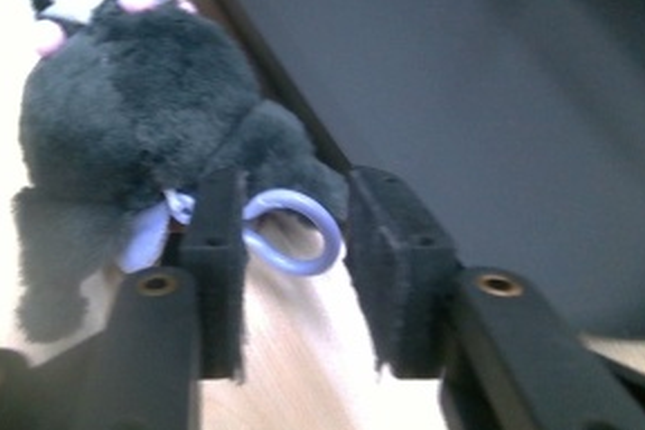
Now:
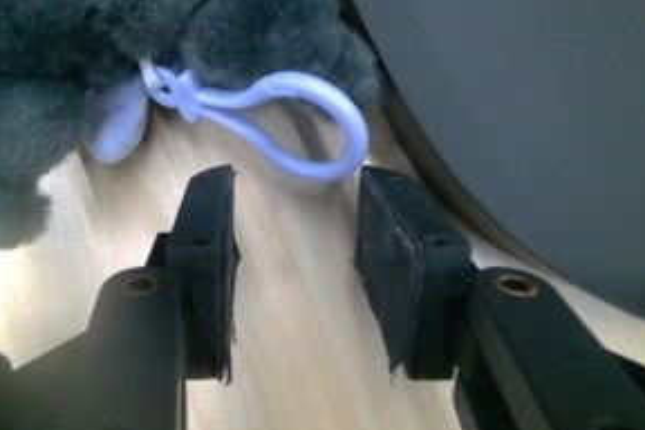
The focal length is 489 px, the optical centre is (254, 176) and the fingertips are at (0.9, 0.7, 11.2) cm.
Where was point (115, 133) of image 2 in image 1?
[141, 248]
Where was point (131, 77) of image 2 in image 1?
[158, 203]
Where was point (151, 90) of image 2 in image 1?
[174, 212]
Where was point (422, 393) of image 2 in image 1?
out of view
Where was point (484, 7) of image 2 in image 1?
[414, 137]
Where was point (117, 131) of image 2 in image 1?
[143, 246]
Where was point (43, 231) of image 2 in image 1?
[80, 328]
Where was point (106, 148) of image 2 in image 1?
[132, 261]
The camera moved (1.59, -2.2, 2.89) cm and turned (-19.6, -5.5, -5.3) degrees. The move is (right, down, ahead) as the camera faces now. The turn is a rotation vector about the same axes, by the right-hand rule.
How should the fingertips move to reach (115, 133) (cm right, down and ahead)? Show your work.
Same point in image 1: (141, 248)
Lens distortion: small
Corrected for the turn = (141, 248) rotated by (19.6, 5.5, 5.3) degrees = (191, 71)
Parallax in x = 191 - 115 = 76 px
Pixels from centre = 191 - 254 = -63 px
Depth = (focal length * move right - pixels from centre * move ahead) / parallax = (489 * 1.59 - (-63) * 2.89) / 76 = (777.51 - (-182.07)) / 76 = 959.58 / 76 = 12.6 cm
Right of the camera = (x - centre x) * depth / focal length = (115 - 254) * 12.6 / 489 = -3.6 cm
Down from the camera = (y - centre y) * depth / focal length = (133 - 176) * 12.6 / 489 = -1.1 cm
Offset = (right, down, depth) - fingertips = (-3.6, -1.1, 12.6) - (0.9, 0.7, 11.2) = (-4.5, -1.8, 1.4) cm
Is that point where the fingertips would close? no
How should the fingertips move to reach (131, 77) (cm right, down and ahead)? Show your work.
Same point in image 1: (158, 203)
Lens distortion: small
Corrected for the turn = (158, 203) rotated by (19.6, 5.5, 5.3) degrees = (209, 25)
Parallax in x = 209 - 131 = 78 px
Pixels from centre = 209 - 254 = -45 px
Depth = (focal length * move right - pixels from centre * move ahead) / parallax = (489 * 1.59 - (-45) * 2.89) / 78 = (777.51 - (-130.05)) / 78 = 907.56 / 78 = 11.6 cm
Right of the camera = (x - centre x) * depth / focal length = (131 - 254) * 11.6 / 489 = -2.9 cm
Down from the camera = (y - centre y) * depth / focal length = (77 - 176) * 11.6 / 489 = -2.3 cm
Offset = (right, down, depth) - fingertips = (-2.9, -2.3, 11.6) - (0.9, 0.7, 11.2) = (-3.8, -3.0, 0.4) cm
Is that point where the fingertips would close? no
